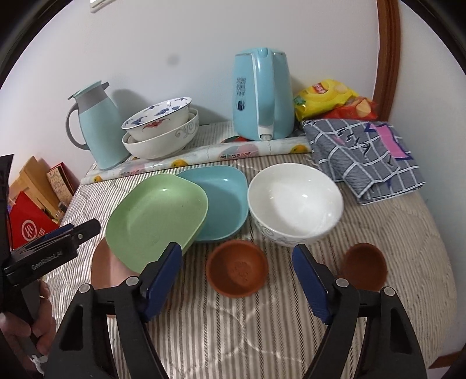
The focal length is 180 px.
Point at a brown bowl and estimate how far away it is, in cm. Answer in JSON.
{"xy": [237, 271], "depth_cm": 21.3}
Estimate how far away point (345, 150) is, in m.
0.26
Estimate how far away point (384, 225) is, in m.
0.23
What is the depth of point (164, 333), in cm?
16.6
